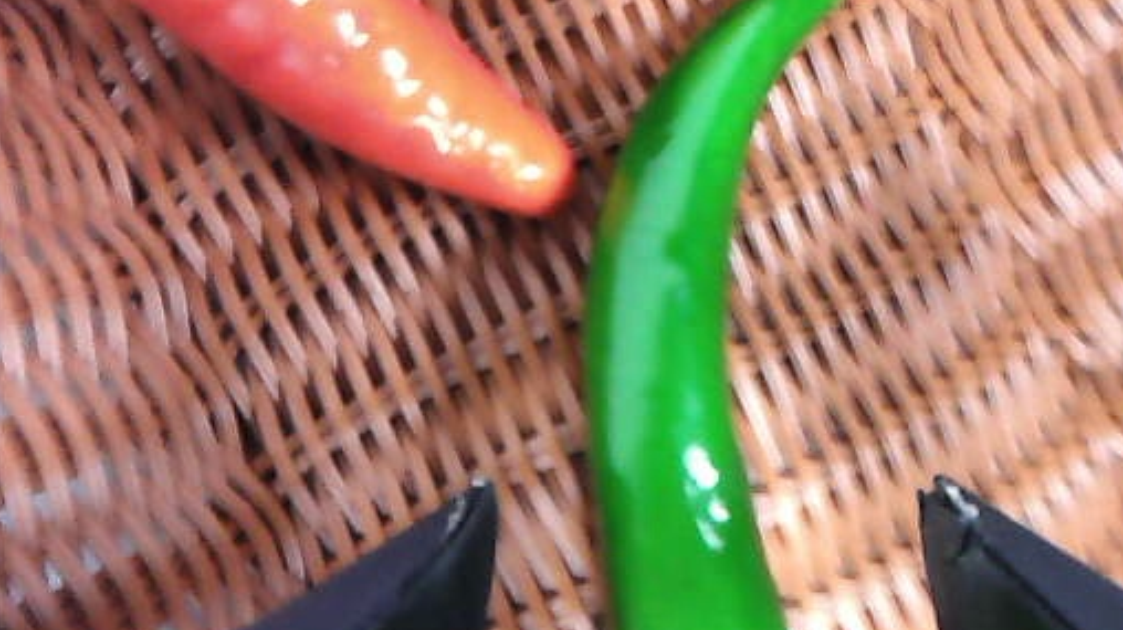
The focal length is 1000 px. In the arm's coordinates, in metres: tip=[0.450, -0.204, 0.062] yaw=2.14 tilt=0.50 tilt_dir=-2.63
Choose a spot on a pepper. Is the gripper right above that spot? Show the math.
Pepper: pixel (690, 465)
Where the gripper would land: (710, 510)
Error right in the picture ~ -0.003 m
Error up in the picture ~ 0.007 m
Picture right, in the arm's axes = (cos(yaw), sin(yaw)) = (cos(2.14), sin(2.14)) = (-0.539, 0.842)
Picture up, in the arm's axes = (-sin(yaw), cos(yaw)) = (-0.842, -0.539)
Move = error right * picture right + error up * picture up = -0.003 * (-0.539, 0.842) + 0.007 * (-0.842, -0.539) = (-0.004, -0.006) m
New position = tip + move = (0.450, -0.204) + (-0.004, -0.006) = (0.446, -0.210) m
Length of the move = sqrt((-0.004)**2 + (-0.006)**2) = 0.007 m
Lined up (within 0.02 m)? 0.007 < 0.02, so yes
